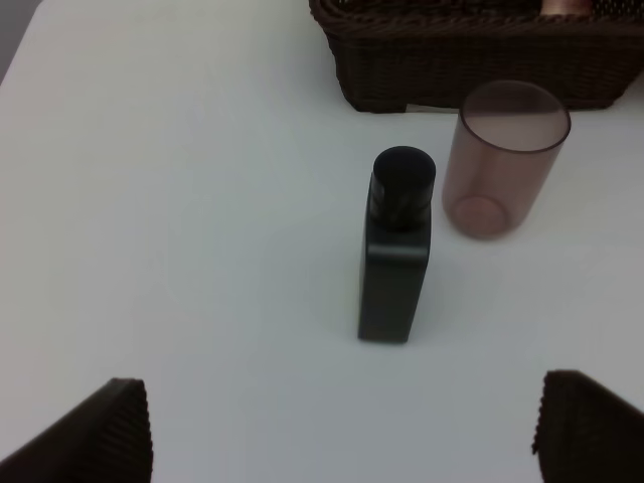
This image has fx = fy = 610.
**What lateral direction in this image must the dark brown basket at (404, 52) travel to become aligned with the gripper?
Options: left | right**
left

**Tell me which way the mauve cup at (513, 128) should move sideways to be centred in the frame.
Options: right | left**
left

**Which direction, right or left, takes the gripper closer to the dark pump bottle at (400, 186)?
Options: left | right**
right

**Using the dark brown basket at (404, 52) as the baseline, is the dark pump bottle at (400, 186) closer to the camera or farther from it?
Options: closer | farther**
closer

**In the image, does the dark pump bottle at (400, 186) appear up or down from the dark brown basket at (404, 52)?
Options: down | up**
down

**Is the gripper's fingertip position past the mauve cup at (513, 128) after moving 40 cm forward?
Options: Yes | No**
Yes

